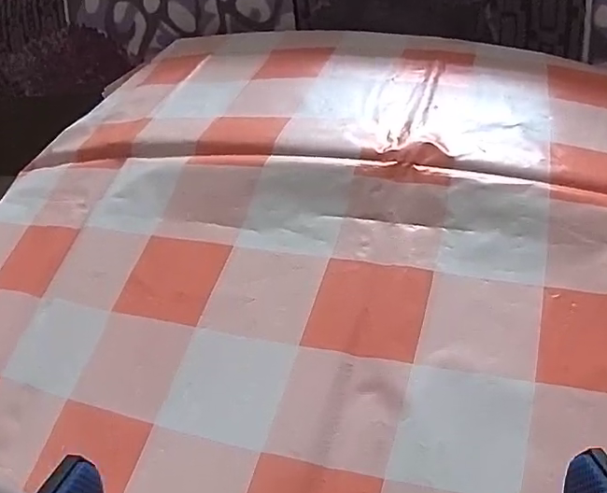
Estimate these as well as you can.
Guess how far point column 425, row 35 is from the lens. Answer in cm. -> 47.3 centimeters.
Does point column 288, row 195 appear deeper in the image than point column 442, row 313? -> Yes.
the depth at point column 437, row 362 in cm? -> 25.4 centimeters.
